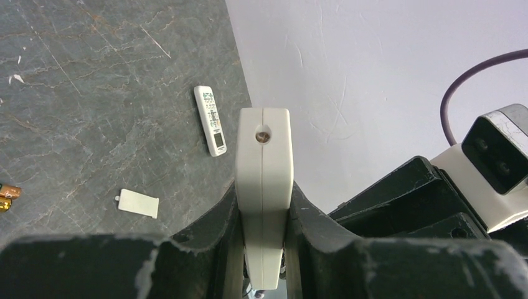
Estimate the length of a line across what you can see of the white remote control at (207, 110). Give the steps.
Real size: about 13.1 cm
Opposite edges: (201, 85), (219, 155)
Apparent size = sqrt((219 - 201)^2 + (155 - 85)^2) = 72 px
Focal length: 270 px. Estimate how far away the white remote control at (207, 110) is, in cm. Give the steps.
Depth = focal length * real size / apparent size = 270 * 13.1 / 72 = 49.1 cm
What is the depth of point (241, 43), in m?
0.785
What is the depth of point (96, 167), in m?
0.283
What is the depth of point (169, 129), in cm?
40.9
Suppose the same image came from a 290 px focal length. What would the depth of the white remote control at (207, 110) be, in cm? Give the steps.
Depth = focal length * real size / apparent size = 290 * 13.1 / 72 = 52.8 cm
